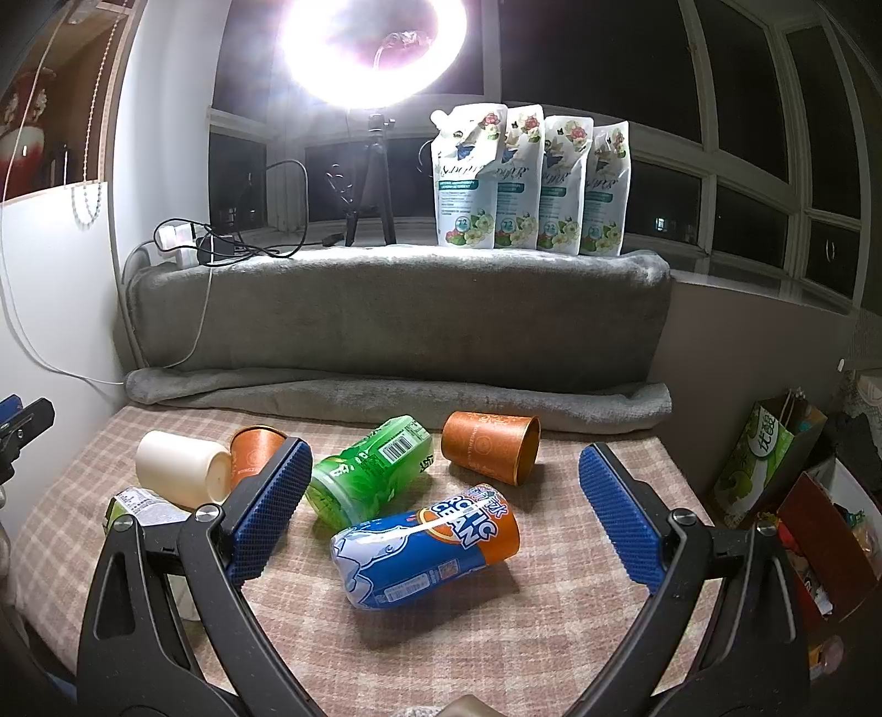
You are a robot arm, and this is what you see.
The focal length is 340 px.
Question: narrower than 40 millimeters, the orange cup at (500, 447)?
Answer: no

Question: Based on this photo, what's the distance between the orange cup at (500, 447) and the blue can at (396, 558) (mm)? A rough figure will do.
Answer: roughly 143 millimeters

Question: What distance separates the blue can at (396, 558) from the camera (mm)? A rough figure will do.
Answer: roughly 180 millimeters

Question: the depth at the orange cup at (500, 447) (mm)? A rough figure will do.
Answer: roughly 290 millimeters

